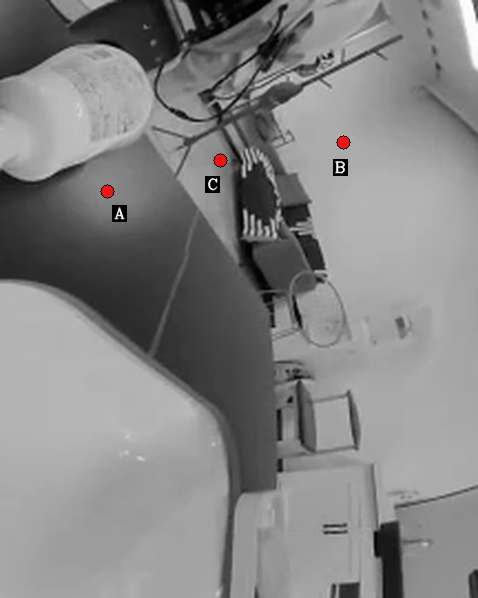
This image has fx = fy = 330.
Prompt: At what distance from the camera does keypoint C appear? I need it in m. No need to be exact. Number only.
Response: 3.3

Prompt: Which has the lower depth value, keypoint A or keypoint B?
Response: keypoint A

